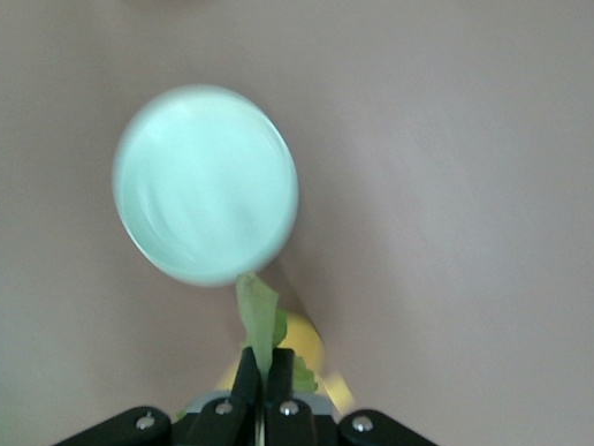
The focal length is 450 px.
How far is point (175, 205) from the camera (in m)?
0.493
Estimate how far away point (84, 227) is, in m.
0.521
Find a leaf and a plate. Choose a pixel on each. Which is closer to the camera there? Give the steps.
Leaf: at (257, 297), depth ≈ 16.2 cm
Plate: at (206, 191), depth ≈ 48.6 cm
Comparison: 16.2 < 48.6
Closer: leaf
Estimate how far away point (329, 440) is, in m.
0.111
